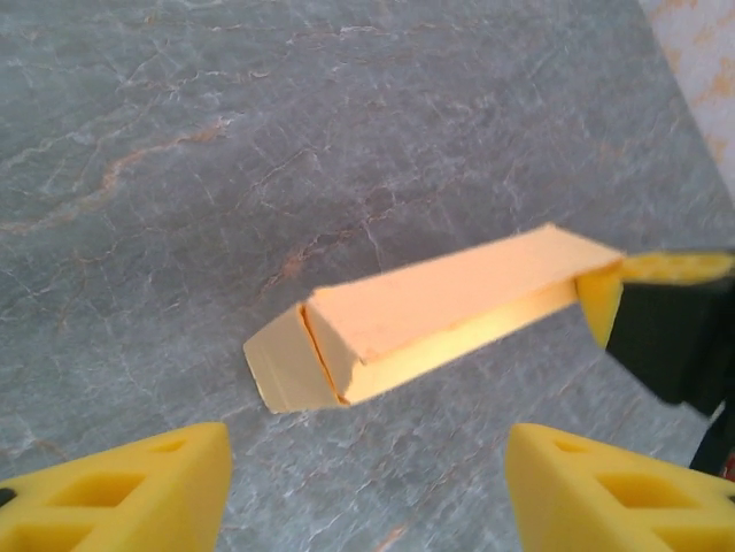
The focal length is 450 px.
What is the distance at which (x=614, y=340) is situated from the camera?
20.3cm

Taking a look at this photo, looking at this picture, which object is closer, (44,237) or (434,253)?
(44,237)

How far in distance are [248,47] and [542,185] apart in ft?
0.88

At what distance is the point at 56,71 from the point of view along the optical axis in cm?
26.0

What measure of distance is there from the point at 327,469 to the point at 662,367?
174 millimetres

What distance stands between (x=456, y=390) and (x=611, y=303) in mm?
131

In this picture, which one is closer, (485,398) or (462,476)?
(462,476)

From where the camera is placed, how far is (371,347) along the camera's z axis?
147mm

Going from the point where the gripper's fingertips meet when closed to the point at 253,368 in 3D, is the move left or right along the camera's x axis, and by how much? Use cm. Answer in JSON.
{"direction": "left", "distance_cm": 6.0}

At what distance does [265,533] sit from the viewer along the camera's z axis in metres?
0.23

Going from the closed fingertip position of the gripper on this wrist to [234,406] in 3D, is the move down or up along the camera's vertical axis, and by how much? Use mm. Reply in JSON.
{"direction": "down", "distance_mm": 35}

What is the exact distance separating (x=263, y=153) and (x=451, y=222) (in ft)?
0.48

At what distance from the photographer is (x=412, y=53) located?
38.8 cm

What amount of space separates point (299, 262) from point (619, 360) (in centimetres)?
18.3

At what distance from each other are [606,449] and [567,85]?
0.49 metres

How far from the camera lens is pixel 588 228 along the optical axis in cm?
41.2

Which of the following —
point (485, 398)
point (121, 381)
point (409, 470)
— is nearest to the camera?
point (121, 381)

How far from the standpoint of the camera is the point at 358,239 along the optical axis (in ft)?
1.01

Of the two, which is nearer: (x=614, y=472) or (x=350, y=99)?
(x=614, y=472)

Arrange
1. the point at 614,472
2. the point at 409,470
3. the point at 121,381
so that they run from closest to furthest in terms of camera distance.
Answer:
1. the point at 614,472
2. the point at 121,381
3. the point at 409,470

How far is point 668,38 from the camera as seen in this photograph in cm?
60.1

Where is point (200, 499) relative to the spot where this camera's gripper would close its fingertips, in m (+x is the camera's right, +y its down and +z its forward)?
(-0.030, 0.005, -0.014)

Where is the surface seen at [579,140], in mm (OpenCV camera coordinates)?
(217, -135, 447)

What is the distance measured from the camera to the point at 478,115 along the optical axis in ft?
1.30

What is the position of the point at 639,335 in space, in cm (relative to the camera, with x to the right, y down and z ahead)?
(11.9, 2.5, 19.3)

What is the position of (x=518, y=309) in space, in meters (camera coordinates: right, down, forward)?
(0.066, 0.014, 0.189)

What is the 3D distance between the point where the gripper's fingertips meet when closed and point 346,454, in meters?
0.18
